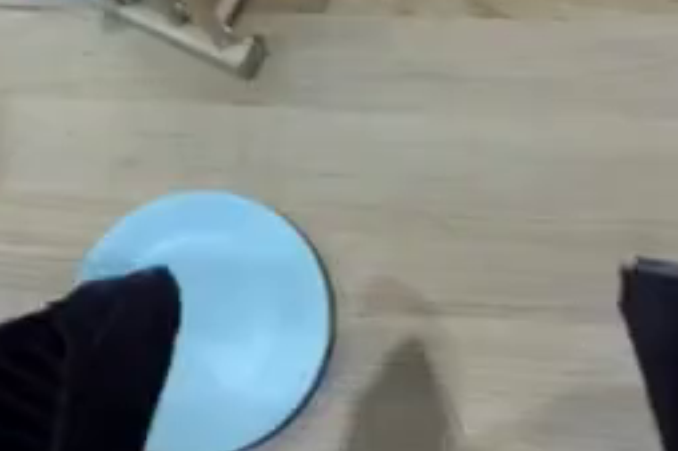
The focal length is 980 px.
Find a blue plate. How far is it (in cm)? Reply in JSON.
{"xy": [230, 249], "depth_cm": 42.5}
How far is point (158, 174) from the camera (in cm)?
44.2
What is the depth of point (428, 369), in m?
0.412
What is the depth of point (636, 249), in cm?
41.5
